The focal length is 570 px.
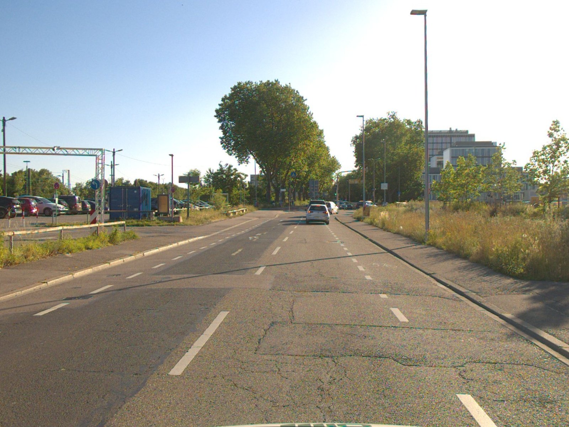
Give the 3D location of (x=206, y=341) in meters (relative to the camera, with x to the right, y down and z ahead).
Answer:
(-0.85, 1.33, 6.25)

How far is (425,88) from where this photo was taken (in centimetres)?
2207

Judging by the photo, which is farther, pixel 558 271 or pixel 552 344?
pixel 558 271

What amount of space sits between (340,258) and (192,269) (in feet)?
14.6

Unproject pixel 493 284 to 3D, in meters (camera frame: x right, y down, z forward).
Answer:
(3.91, 1.26, 10.70)

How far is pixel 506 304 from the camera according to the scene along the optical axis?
8.90 m

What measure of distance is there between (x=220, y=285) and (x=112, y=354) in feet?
15.5

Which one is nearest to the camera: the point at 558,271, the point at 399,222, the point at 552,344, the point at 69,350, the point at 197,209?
the point at 69,350

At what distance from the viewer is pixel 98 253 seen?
16654 millimetres

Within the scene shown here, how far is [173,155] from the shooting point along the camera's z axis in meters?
39.7

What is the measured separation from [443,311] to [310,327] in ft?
7.69

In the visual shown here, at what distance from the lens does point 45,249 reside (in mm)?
15870

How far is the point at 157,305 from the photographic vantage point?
335 inches

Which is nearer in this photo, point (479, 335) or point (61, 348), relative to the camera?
point (61, 348)

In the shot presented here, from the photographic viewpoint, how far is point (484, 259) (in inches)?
577

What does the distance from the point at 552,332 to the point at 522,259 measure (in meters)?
6.21

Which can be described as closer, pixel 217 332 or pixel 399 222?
pixel 217 332

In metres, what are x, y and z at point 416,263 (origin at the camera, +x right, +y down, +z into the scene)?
(3.45, 1.25, 14.94)

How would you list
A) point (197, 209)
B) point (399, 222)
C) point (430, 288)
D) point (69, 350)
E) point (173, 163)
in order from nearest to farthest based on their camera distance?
point (69, 350)
point (430, 288)
point (399, 222)
point (173, 163)
point (197, 209)

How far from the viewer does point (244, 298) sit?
8972 mm

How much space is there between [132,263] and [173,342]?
905cm

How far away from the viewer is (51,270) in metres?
12.8

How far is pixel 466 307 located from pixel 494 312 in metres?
0.47
